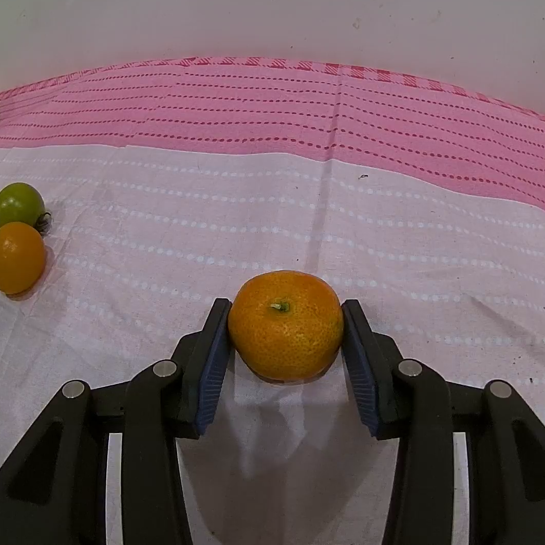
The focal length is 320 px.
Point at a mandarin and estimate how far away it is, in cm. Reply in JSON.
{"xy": [286, 331], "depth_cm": 9.4}
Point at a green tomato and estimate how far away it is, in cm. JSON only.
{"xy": [18, 204], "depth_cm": 13.2}
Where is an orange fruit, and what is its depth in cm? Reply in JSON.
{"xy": [15, 258], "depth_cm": 11.4}
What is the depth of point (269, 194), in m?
0.169
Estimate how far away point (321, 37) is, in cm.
26.4
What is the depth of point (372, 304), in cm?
12.8
